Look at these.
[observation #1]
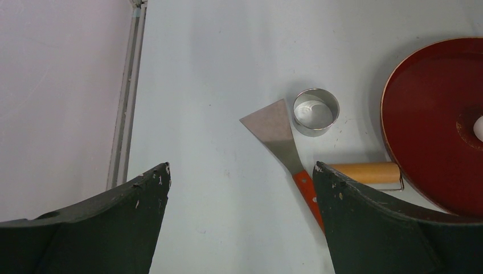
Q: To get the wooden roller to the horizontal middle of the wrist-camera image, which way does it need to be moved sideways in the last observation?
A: Left.
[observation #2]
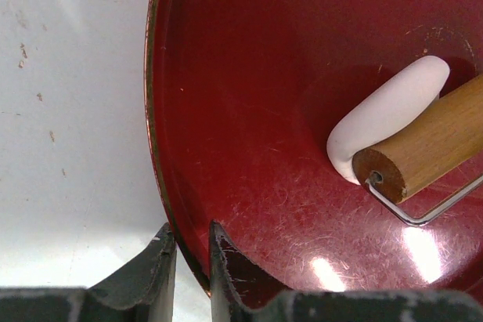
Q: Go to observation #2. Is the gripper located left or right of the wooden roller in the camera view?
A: Left.
